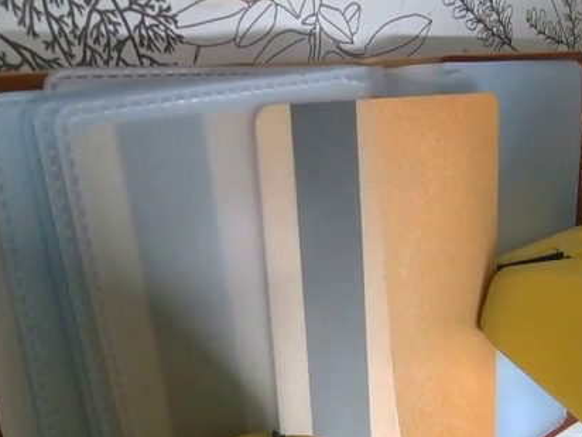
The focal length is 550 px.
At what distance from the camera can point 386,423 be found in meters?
0.104

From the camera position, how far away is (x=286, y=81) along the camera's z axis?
0.089 metres

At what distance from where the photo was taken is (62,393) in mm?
76

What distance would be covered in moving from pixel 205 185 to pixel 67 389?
36 millimetres

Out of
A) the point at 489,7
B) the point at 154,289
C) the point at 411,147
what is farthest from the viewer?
the point at 489,7

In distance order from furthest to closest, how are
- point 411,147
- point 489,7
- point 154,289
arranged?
point 489,7, point 411,147, point 154,289

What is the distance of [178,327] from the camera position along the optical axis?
0.263 feet

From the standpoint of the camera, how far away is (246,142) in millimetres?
84

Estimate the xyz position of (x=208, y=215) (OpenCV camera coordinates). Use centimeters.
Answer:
(-1.2, 0.0, 8.1)

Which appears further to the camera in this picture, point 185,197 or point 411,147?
point 411,147

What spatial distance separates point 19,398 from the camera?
7.4 cm

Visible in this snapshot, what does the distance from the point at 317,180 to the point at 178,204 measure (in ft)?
0.079

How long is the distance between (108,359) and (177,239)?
20 mm

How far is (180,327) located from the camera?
0.080 metres

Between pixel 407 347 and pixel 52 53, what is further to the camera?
pixel 407 347

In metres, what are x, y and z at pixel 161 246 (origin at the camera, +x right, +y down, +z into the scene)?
(-0.018, 0.004, 0.077)

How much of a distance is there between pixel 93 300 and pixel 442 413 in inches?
2.97

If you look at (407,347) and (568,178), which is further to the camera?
(568,178)

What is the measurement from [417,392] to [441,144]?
0.048m

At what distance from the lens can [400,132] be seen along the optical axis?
100mm

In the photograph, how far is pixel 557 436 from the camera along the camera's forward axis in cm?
16.5

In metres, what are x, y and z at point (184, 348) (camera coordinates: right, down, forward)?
(-0.016, 0.020, 0.081)

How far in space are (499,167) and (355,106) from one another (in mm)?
45
